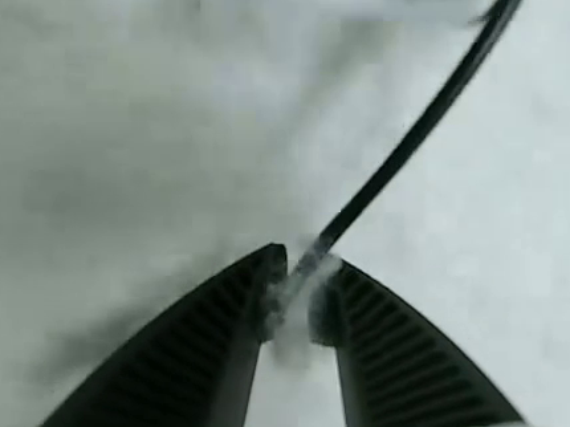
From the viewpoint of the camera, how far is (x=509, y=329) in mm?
144

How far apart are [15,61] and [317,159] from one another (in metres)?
0.063

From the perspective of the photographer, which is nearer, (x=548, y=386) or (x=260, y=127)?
(x=260, y=127)

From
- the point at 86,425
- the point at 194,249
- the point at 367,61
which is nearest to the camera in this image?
the point at 86,425

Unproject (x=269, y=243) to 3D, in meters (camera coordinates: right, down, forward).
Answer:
(-0.003, 0.007, 0.136)

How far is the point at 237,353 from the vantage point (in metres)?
0.106

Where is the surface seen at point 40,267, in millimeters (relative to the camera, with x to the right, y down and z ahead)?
(-57, 13, 147)

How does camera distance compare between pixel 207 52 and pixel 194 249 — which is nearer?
pixel 207 52

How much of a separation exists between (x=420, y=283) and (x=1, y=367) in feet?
0.362

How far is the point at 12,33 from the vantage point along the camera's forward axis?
0.119 m

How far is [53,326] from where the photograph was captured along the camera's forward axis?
6.13 inches

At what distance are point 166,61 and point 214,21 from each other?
0.013m

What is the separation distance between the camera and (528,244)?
0.132m

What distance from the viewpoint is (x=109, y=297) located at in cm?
15.0

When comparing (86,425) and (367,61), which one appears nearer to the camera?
(86,425)

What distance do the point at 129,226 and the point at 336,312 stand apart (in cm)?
5.2

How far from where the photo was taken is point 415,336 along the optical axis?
0.350 ft

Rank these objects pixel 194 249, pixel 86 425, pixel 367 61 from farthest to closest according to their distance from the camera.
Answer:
pixel 194 249
pixel 367 61
pixel 86 425

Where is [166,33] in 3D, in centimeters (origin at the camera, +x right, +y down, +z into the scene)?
(-2.3, -3.5, 11.6)

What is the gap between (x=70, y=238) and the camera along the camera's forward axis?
5.59 inches

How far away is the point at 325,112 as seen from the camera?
12.1 cm

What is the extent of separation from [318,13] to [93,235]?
0.072 meters
